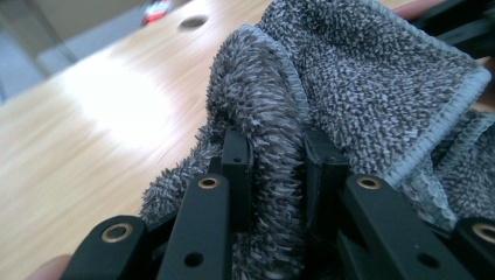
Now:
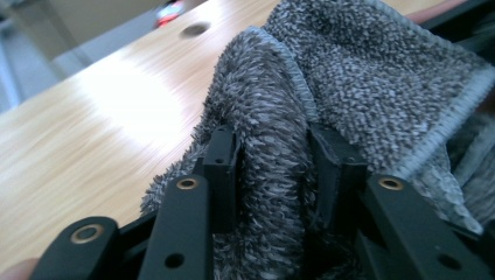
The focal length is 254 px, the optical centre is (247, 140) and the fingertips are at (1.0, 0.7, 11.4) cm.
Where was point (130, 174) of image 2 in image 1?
[130, 169]
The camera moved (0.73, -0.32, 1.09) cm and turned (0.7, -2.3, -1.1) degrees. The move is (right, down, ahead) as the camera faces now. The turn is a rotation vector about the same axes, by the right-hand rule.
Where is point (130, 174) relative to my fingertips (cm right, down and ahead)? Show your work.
Match in image 1: (130, 169)
Lens distortion: small, but the parallax is too slight for a reliable depth
Estimated depth: about 25.1 cm
Right of the camera = (x - centre x) * depth / focal length = (130 - 247) * 25.1 / 254 = -11.6 cm
Down from the camera = (y - centre y) * depth / focal length = (174 - 140) * 25.1 / 254 = 3.4 cm
From the fingertips = (right, down, depth) - fingertips = (-11.6, 3.4, 25.1) - (1.0, 0.7, 11.4) = (-12.6, 2.7, 13.7) cm
Between the fingers? no
